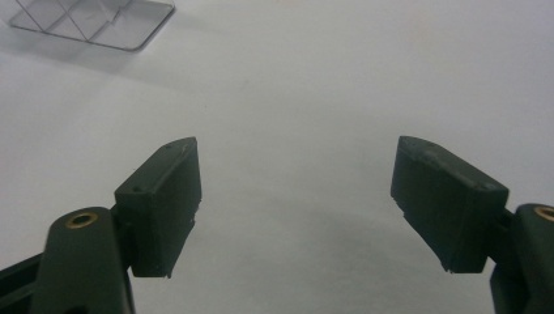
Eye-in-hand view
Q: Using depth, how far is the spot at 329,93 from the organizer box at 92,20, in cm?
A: 16.3 centimeters
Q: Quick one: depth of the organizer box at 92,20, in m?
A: 0.186 meters
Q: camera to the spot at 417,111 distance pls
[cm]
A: 16.3 centimeters
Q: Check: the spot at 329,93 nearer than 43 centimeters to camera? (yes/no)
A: yes
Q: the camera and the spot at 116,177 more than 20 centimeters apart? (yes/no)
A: no
